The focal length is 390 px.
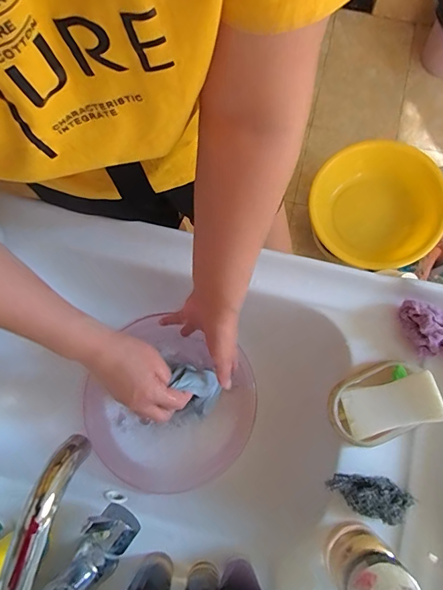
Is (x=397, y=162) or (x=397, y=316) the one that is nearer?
(x=397, y=316)

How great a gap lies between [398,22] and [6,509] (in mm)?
1794

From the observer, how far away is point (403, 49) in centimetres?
142.7

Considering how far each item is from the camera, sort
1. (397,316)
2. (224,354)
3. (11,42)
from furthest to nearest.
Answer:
(397,316) → (224,354) → (11,42)

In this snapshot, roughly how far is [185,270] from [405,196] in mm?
879

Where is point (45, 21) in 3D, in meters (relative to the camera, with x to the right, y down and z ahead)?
(-0.086, -0.134, 0.189)

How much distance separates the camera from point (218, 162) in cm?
31.6

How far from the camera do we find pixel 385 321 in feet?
1.755

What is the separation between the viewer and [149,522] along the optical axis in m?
0.496

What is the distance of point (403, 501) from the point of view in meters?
0.470

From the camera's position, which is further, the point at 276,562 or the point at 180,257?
the point at 180,257

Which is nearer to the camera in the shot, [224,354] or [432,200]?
[224,354]

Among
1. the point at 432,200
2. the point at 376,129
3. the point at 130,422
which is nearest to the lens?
the point at 130,422

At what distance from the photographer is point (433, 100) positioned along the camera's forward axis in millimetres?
1414

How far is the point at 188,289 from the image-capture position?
57.4cm

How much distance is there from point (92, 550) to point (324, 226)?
935mm

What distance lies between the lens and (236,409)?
0.591 metres

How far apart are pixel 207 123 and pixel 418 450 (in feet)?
1.501

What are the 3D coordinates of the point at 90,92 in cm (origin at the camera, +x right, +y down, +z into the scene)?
(-7.9, -12.3, 23.5)

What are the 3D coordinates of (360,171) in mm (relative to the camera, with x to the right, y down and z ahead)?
(382, -339, 1070)

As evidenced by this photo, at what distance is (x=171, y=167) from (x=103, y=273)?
8.50 inches

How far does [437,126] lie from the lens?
54.56 inches

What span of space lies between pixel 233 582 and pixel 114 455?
9.03 inches
